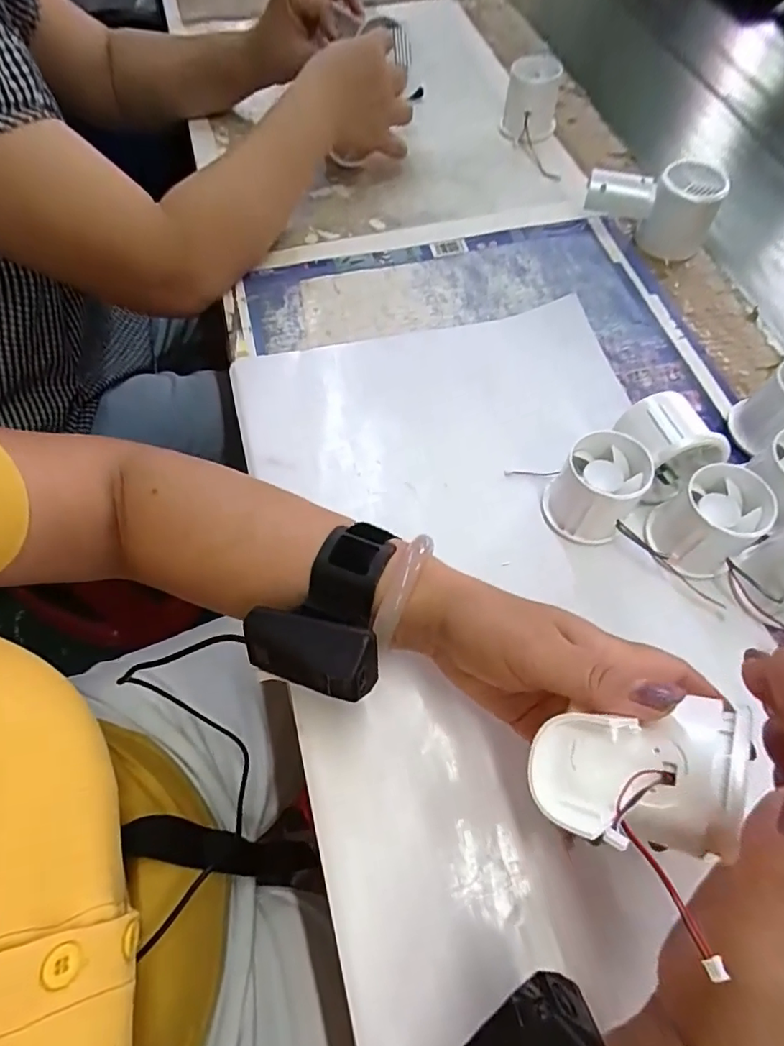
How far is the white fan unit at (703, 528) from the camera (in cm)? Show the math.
Endpoints: (663, 555), (760, 477)
Actual size: about 7.8 cm
Size in the image = sqrt((760 - 663)^2 + (555 - 477)^2) = 124 px
Focal length: about 540 px
Distance = focal length * actual size / size in the image = 540 * 7.8 / 124 = 34.0 cm
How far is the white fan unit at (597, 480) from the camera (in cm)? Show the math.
Endpoints: (630, 437), (562, 537)
Actual size: about 7.9 cm
Size in the image = sqrt((630 - 562)^2 + (537 - 437)^2) = 121 px
Distance = focal length * actual size / size in the image = 540 * 7.9 / 121 = 35.3 cm
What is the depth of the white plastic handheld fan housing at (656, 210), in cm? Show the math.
Endpoints: (585, 195), (728, 195)
Actual size: about 12.7 cm
Size in the image = 728 - 585 = 143 px
Distance = focal length * actual size / size in the image = 540 * 12.7 / 143 = 48.0 cm
